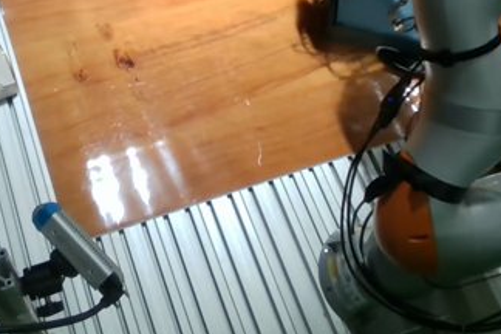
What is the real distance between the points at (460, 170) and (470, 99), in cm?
9.8
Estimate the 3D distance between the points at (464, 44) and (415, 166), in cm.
18.7
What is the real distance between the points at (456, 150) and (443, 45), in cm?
14.4
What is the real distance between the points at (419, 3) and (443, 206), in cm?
27.5
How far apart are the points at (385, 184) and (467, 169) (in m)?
0.117
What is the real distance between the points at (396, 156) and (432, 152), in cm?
6.8
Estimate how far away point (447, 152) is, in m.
0.934
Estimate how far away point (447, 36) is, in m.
0.888
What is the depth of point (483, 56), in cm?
88.3
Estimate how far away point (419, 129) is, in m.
0.974
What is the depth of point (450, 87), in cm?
92.0
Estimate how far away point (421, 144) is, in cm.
96.3
